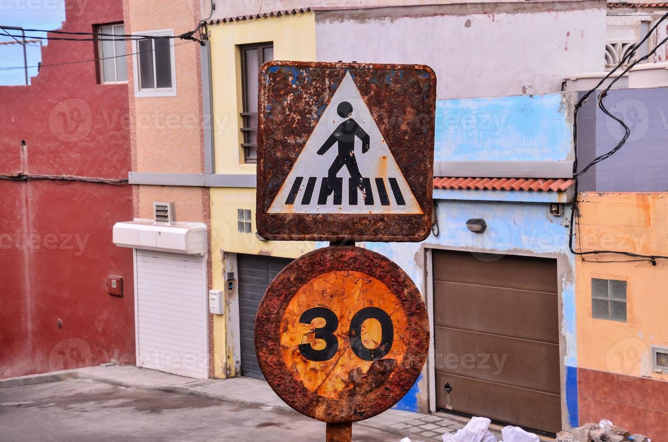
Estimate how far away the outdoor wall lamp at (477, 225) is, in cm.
1135.9
